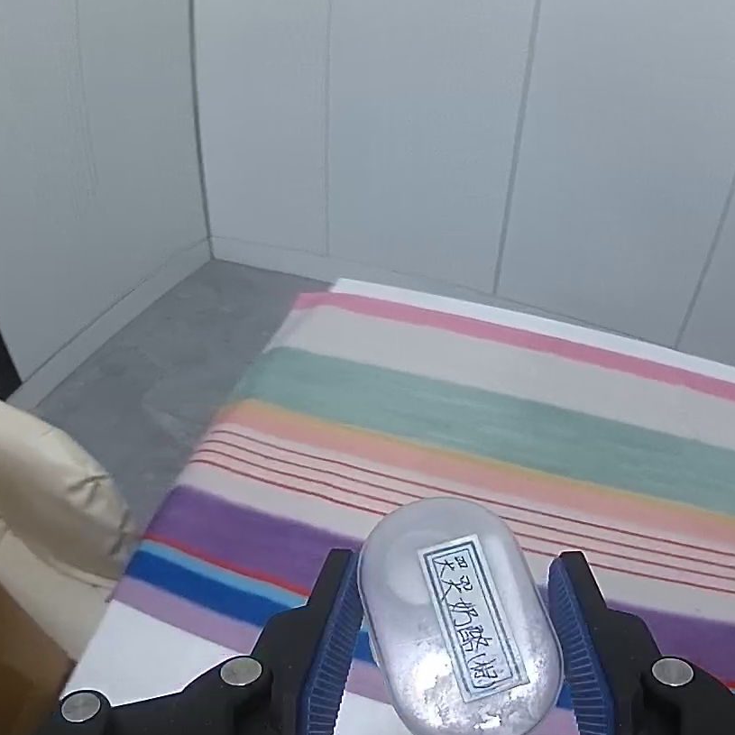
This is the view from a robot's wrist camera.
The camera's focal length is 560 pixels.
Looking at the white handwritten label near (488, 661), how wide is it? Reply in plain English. The estimated width of the white handwritten label near (488, 661) is 1.3 cm.
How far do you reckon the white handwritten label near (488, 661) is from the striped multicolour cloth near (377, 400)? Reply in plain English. The vector from the white handwritten label near (488, 661) to the striped multicolour cloth near (377, 400) has a length of 41.5 cm.
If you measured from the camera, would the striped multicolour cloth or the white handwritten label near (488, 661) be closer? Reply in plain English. Of the white handwritten label near (488, 661) and the striped multicolour cloth, the one nearer the lens is the white handwritten label.
